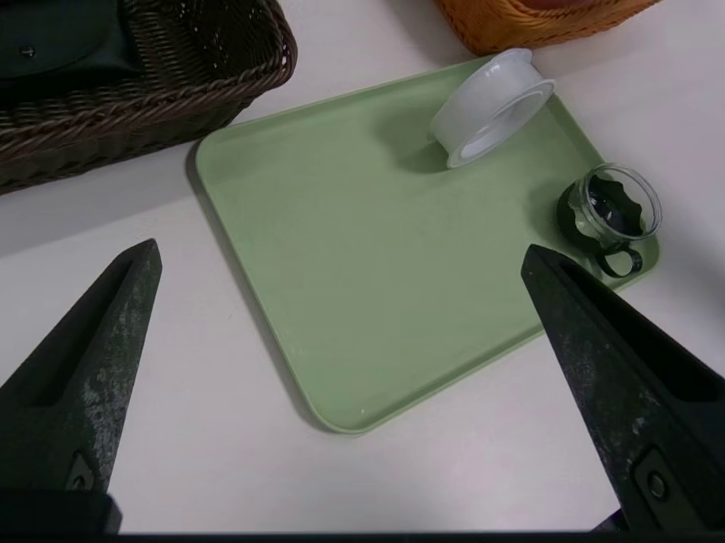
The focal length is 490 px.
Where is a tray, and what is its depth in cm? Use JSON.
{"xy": [379, 237], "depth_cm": 41.5}
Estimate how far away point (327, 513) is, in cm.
33.1
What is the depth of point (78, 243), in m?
0.367
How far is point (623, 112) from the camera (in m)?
0.538
